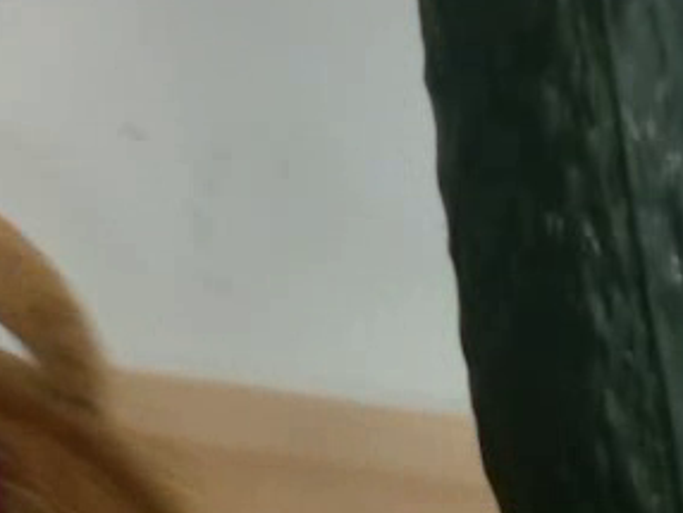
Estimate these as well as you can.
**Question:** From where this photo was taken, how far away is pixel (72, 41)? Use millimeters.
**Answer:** 496 millimeters.

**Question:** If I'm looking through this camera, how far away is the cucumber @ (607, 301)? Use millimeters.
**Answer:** Depth: 140 millimeters.

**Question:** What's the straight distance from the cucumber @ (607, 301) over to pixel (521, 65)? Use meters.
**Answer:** Close to 0.024 meters.

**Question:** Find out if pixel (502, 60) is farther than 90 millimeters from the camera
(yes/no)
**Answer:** Yes.

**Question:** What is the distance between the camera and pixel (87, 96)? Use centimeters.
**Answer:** It's roughly 48.6 centimeters from the lens.

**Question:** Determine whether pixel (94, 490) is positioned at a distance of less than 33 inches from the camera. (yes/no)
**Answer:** Yes.

